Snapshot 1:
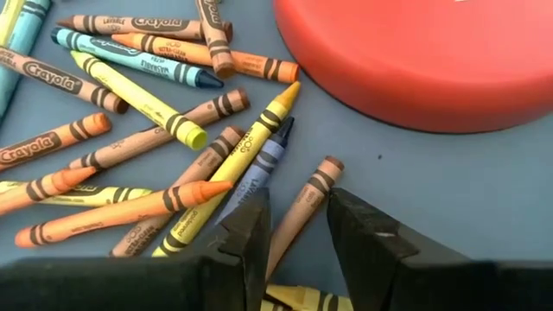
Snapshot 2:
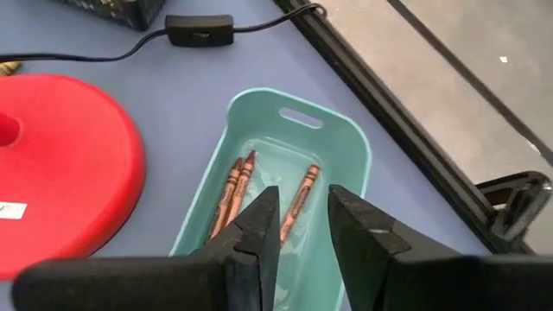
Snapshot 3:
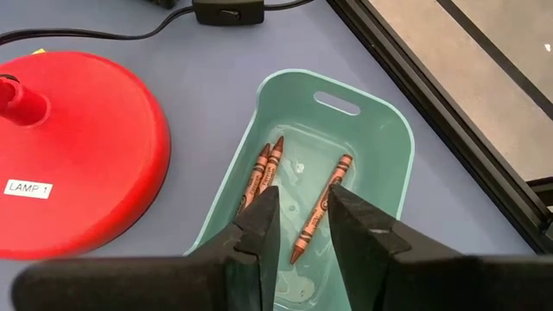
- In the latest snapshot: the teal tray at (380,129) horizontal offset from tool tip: Right 6.0 cm.
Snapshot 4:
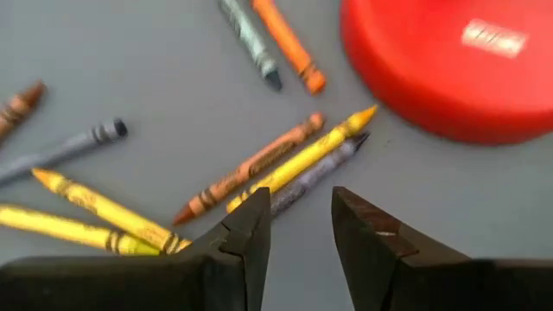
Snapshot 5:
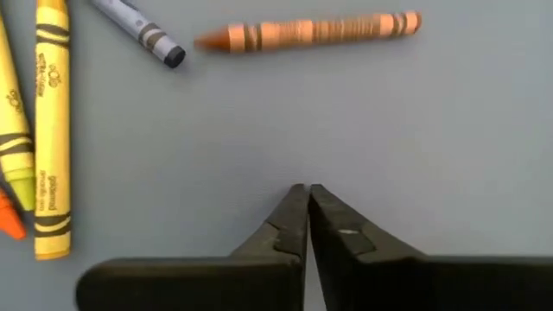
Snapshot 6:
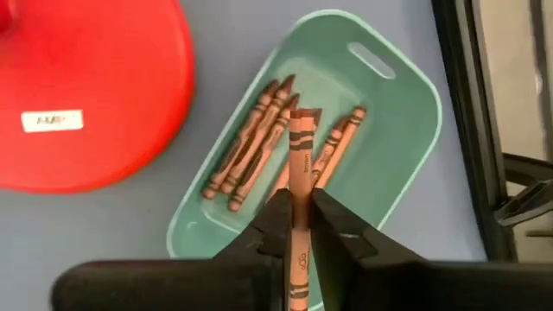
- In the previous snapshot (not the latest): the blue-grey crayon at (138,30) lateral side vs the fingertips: Left.
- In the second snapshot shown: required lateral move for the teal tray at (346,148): Right.
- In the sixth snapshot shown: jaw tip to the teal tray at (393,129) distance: 10.6 cm.
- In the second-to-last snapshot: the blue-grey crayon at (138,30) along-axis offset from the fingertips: 0.6 cm.
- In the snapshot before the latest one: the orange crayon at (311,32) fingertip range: 6.5 cm.
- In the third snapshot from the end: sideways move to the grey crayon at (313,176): Right 0.7 cm.
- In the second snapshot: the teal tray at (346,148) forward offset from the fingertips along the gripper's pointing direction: 10.4 cm.
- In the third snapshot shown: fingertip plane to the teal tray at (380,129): 9.2 cm.
